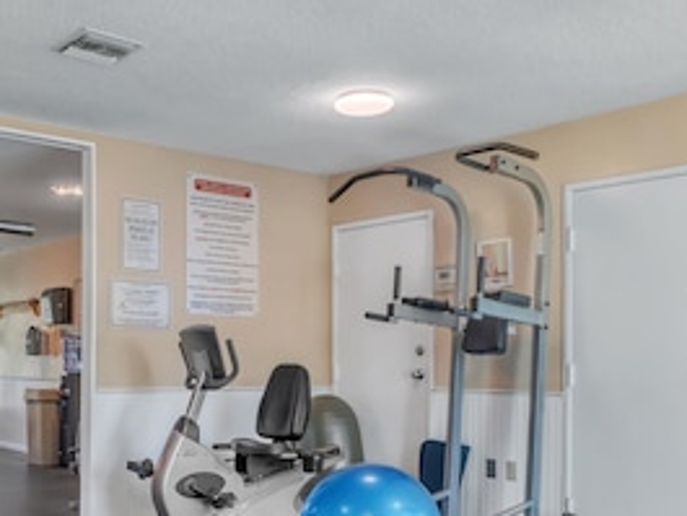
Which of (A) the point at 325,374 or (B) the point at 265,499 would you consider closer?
(B) the point at 265,499

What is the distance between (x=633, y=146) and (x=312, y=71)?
187cm

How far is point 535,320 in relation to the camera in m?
4.63

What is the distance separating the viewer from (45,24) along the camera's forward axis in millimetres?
3462

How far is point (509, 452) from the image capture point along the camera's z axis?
5221mm

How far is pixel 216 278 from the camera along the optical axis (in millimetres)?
5648

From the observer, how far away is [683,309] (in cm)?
468

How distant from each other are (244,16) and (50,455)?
6.19m

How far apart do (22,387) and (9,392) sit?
33 centimetres

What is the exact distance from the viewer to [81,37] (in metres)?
3.60

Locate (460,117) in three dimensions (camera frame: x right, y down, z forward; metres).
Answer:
(0.63, -0.78, 5.12)

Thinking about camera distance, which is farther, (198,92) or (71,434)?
(71,434)

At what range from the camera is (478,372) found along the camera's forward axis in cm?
544

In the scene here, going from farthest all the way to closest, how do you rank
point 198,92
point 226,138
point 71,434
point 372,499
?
1. point 71,434
2. point 226,138
3. point 198,92
4. point 372,499

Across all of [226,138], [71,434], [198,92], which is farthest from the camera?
[71,434]

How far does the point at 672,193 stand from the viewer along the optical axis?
4.78 m

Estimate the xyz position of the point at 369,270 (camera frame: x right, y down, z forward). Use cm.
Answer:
(16, 11, 614)

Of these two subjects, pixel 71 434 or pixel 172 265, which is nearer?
pixel 172 265

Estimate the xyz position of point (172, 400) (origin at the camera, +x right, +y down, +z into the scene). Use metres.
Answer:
(-1.11, 0.92, 5.30)

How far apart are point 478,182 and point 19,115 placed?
2821 mm

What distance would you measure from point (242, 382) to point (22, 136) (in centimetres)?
219

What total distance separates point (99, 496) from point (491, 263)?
9.12 feet

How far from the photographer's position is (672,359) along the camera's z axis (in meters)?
4.67
